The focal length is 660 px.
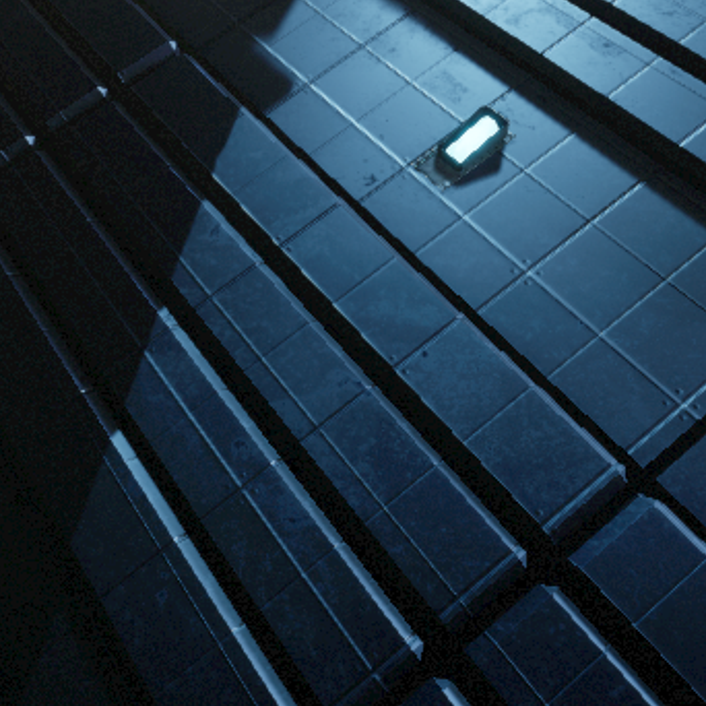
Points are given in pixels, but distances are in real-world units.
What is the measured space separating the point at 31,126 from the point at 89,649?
5320mm

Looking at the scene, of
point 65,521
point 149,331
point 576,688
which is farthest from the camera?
point 149,331

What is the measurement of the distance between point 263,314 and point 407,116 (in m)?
2.60

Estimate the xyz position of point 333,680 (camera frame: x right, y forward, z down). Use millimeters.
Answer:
(-174, 4606, 2150)

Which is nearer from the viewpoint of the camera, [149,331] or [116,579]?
[116,579]

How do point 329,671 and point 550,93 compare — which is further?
point 550,93

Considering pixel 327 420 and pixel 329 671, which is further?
pixel 327 420

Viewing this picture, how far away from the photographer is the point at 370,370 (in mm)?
5613

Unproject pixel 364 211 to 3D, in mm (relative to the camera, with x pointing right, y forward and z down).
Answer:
(71, 6265, -1356)

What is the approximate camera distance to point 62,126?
6.57 m

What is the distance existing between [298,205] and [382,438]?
2264mm

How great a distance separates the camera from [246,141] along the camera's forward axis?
20.6 ft

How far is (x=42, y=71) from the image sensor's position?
6.74 m

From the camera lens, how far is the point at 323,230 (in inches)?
231

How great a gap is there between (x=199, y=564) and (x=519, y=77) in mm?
5415

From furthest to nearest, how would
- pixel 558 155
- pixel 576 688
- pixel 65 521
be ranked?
pixel 558 155 → pixel 65 521 → pixel 576 688

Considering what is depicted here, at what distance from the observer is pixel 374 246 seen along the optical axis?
19.0ft

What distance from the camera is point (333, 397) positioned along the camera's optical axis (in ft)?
17.4

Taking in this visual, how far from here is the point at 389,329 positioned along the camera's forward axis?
5511 mm

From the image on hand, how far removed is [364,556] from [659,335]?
290 cm

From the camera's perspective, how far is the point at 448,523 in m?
4.97

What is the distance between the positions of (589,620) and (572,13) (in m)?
5.46

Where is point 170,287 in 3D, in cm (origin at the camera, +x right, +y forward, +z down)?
(-167, 575, -60)
